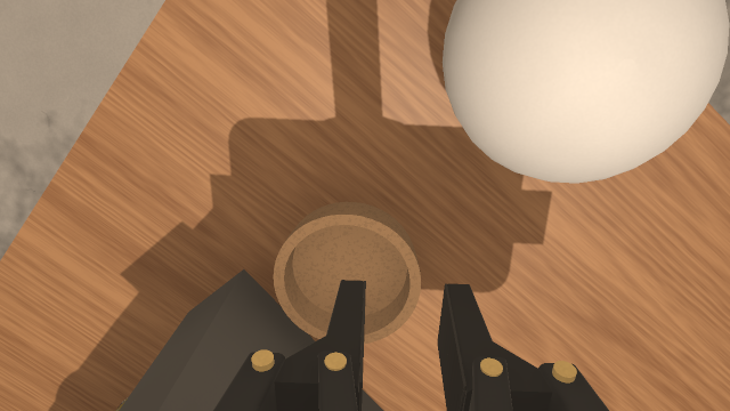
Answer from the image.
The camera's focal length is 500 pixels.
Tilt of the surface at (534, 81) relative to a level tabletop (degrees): 33
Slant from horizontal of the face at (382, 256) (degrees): 0
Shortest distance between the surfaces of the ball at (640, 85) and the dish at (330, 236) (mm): 44
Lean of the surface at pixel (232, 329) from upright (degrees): 0
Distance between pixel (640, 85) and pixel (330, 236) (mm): 117
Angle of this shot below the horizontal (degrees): 69
